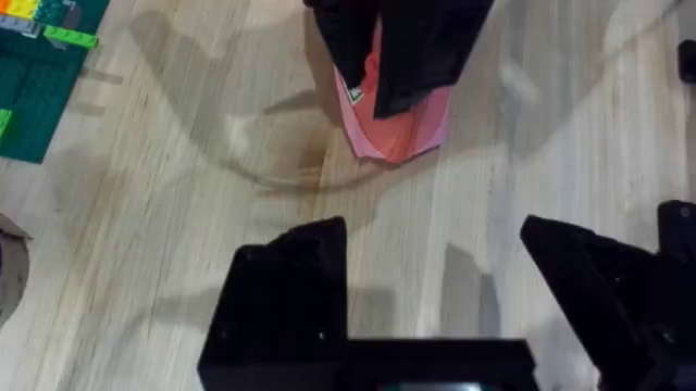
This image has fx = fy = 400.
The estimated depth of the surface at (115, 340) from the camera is 26.5 cm.
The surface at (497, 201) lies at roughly 32.4 cm from the camera.
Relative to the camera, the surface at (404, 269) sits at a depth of 30.0 cm.
